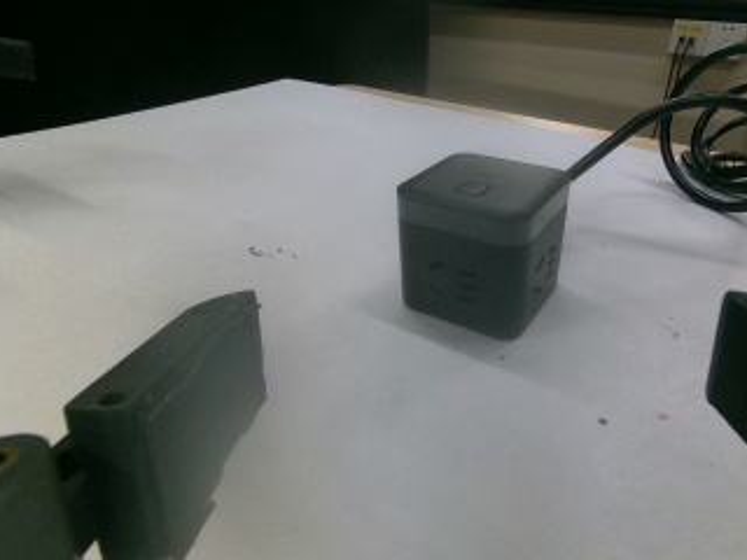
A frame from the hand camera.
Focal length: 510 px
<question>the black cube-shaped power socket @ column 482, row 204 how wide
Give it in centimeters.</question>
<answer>7.1 centimeters</answer>
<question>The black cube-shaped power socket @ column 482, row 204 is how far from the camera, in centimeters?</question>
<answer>19.2 centimeters</answer>
